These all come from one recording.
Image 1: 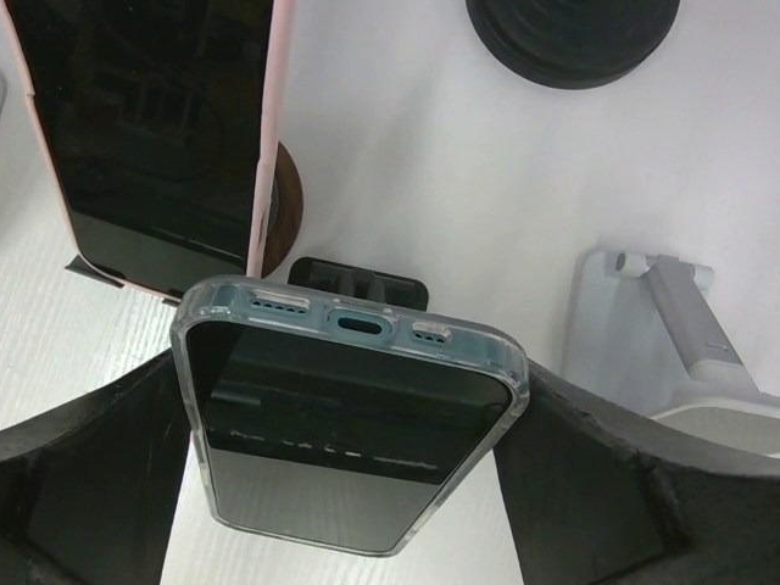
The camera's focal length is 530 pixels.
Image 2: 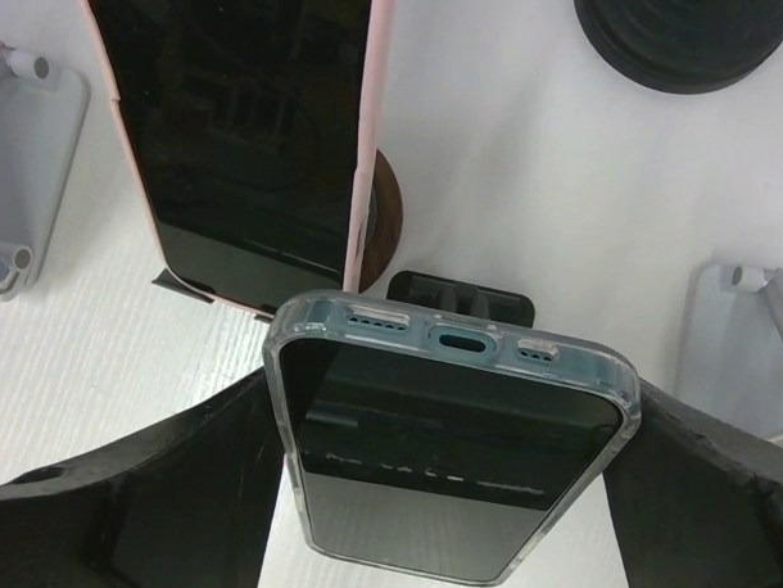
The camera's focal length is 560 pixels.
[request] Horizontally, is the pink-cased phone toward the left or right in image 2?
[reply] left
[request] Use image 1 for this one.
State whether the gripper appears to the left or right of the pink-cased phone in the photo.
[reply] right
